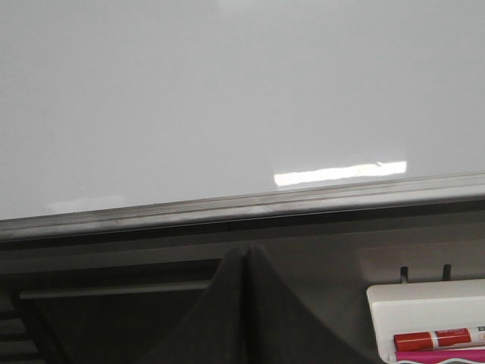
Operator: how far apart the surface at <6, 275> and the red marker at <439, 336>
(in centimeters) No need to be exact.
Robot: roughly 46 cm
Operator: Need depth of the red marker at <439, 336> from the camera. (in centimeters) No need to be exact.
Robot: I'd say 33 cm.
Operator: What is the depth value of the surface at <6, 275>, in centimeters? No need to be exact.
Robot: Roughly 44 cm from the viewpoint.
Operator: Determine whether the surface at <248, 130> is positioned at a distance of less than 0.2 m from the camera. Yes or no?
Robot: No
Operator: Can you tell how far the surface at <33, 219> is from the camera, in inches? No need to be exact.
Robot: I'd say 14 in.
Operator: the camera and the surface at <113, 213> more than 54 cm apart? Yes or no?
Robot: No
